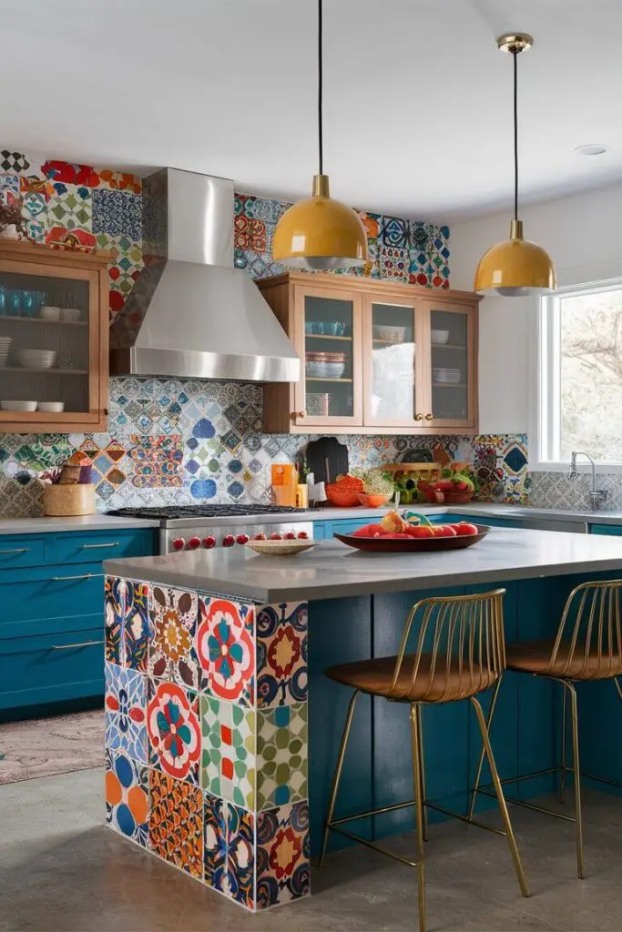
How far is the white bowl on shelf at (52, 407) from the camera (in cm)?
498.8
